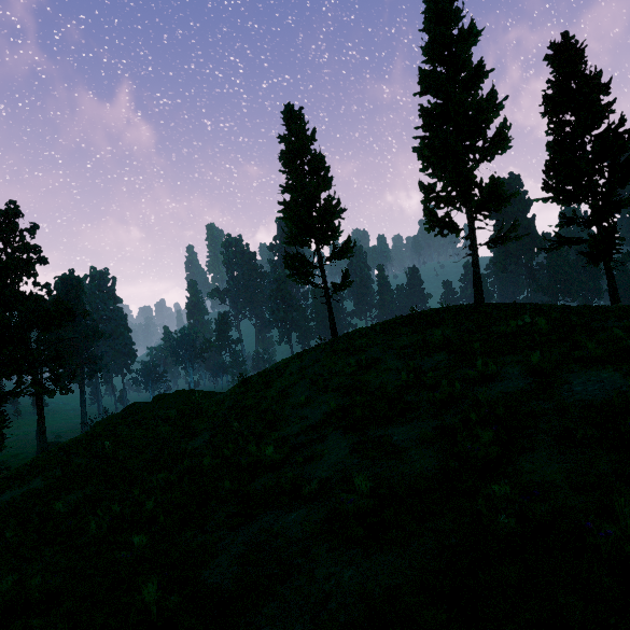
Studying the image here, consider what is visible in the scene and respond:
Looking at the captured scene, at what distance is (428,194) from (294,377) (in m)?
11.7

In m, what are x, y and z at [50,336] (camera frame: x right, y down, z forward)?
(-53.22, 4.56, 70.80)

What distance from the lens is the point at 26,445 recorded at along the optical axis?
72.1 m

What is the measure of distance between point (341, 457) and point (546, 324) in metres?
8.98

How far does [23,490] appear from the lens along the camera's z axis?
1271cm

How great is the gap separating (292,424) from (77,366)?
73.0 meters

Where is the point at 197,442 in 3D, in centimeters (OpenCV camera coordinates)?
(-545, 597, 1609)

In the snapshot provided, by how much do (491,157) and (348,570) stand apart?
19.1 metres

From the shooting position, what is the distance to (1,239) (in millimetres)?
36506

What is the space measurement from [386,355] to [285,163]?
15874 millimetres

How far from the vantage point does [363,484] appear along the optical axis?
438 cm

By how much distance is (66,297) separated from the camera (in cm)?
7530

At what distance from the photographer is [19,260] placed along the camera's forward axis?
3586 cm

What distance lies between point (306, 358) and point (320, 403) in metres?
6.64

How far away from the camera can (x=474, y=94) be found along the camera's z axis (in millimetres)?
18265

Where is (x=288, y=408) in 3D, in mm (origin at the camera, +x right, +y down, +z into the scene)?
(-1115, 3991, 14471)

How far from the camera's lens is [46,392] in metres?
33.3

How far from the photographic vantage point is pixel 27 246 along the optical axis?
36.8 m
